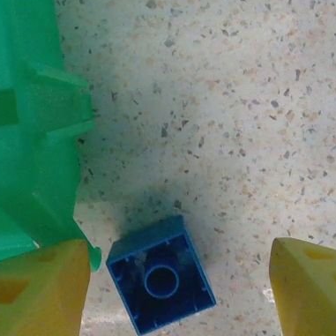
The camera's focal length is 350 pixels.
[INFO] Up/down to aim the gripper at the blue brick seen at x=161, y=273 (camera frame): Down
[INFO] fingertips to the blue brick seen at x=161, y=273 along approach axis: 0.026 meters
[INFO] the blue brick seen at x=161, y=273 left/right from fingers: 0.006 meters left
